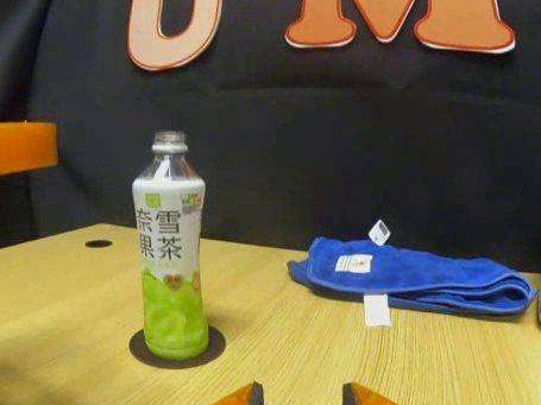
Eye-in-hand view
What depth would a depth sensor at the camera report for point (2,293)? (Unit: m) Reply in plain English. That's 0.417m.
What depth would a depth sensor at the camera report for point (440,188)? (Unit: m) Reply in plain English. That's 0.540m.
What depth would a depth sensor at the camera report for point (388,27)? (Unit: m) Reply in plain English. That's 0.524m.
